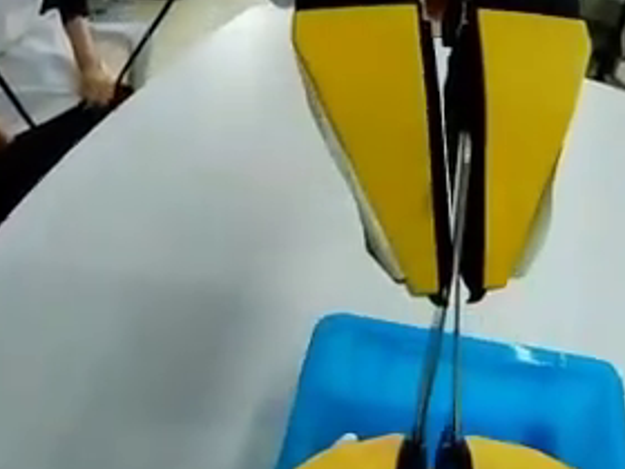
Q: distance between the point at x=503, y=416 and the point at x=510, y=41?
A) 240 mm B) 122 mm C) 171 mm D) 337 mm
C)
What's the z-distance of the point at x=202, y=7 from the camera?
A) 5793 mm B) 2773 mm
B)
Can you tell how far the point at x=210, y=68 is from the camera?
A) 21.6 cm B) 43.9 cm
B)
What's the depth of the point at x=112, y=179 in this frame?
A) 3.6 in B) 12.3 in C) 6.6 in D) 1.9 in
B)
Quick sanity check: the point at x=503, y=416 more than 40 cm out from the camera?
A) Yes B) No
B)
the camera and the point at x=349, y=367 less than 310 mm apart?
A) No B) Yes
B)
